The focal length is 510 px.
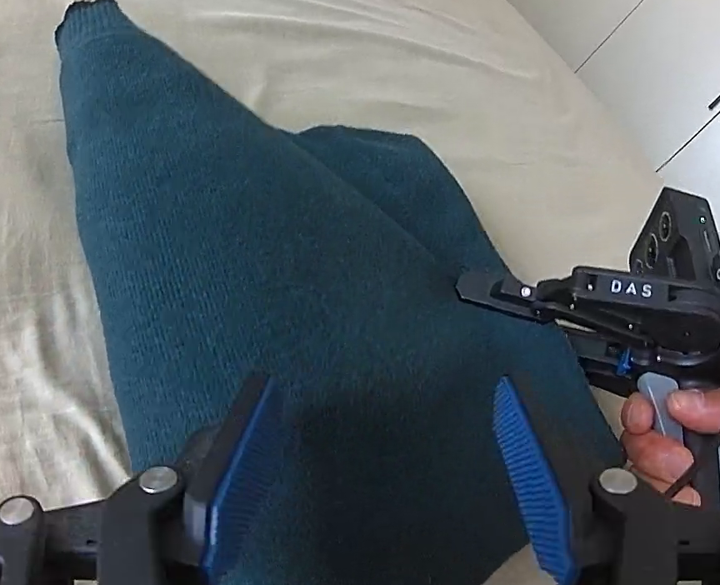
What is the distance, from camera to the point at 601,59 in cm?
161.8

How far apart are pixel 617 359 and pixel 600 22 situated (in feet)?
5.98

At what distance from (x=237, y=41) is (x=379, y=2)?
31.2 cm

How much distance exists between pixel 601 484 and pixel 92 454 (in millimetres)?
170

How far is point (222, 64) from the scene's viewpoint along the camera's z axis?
341 millimetres

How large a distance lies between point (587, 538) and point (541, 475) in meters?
0.02

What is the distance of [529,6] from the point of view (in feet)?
5.90

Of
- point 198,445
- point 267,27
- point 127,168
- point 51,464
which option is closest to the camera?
point 198,445

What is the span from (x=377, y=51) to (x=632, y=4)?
1.59 meters

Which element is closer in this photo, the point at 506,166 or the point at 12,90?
the point at 12,90

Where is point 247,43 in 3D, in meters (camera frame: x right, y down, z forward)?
(-0.095, -0.200, 0.374)

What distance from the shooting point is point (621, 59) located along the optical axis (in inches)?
61.25

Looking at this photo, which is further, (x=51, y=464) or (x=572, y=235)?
(x=572, y=235)

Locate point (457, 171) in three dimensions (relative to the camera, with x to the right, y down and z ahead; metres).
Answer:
(0.086, -0.106, 0.437)

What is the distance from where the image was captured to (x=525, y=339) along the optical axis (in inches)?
11.44

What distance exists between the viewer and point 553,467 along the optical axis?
0.261 ft

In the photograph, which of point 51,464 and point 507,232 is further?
point 507,232

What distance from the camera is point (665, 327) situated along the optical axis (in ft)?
0.76

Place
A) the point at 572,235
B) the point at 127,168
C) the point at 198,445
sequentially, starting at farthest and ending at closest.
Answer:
the point at 572,235
the point at 127,168
the point at 198,445

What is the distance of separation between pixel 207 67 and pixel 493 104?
38.1cm

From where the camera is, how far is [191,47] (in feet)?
1.08

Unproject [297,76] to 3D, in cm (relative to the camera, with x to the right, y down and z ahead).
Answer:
(-5.2, -17.3, 38.5)

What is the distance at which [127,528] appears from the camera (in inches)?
2.64
